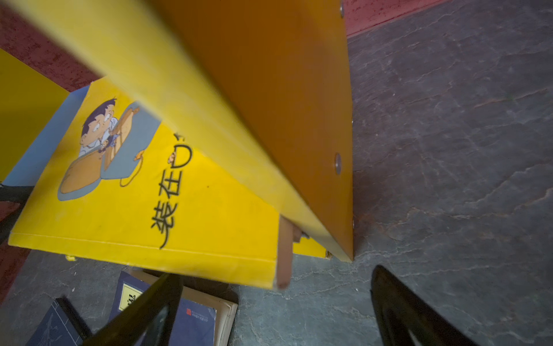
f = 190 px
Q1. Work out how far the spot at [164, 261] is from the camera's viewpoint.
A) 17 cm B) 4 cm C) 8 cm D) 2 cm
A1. C) 8 cm

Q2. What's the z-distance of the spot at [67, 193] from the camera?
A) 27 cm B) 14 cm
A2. B) 14 cm

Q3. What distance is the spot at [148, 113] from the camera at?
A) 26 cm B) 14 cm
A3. B) 14 cm

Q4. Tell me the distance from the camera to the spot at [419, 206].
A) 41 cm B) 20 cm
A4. B) 20 cm

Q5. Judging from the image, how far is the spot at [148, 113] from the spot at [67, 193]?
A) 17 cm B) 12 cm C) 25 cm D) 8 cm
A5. D) 8 cm

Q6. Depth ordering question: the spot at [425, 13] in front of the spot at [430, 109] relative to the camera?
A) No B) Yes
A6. A) No

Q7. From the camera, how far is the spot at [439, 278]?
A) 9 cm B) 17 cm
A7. B) 17 cm

